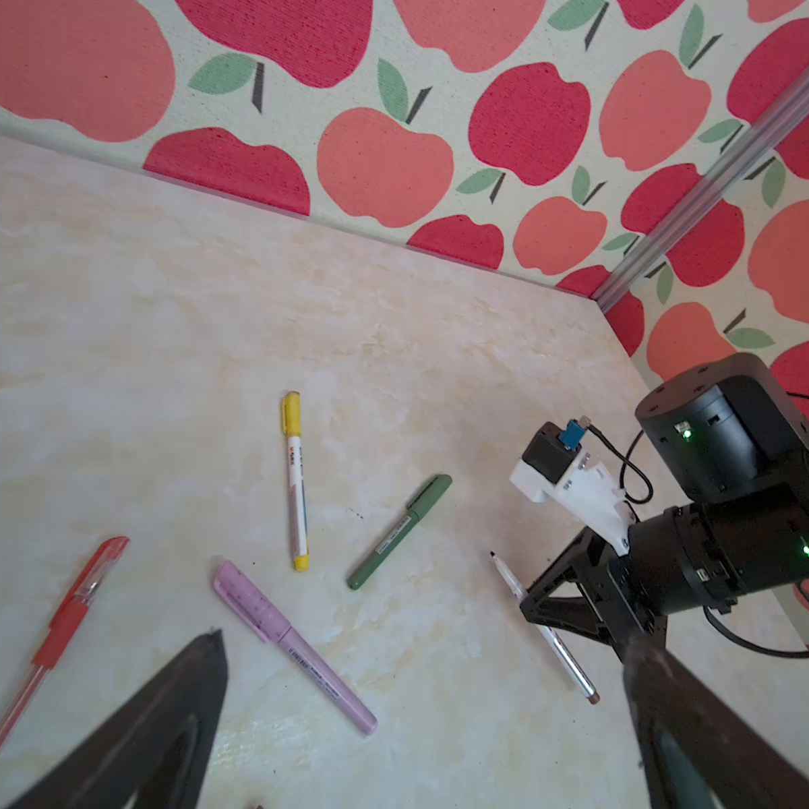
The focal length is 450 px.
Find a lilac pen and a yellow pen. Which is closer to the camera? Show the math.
Lilac pen: at (238, 591), depth ≈ 28.7 cm
Yellow pen: at (292, 428), depth ≈ 37.5 cm
Depths: 28.7 < 37.5
Closer: lilac pen
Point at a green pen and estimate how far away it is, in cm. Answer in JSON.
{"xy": [440, 481], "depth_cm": 42.0}
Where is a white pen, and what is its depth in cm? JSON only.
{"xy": [516, 588], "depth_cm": 39.1}
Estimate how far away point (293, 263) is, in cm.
50.1
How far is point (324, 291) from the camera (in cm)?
50.0
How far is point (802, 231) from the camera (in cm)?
67.0
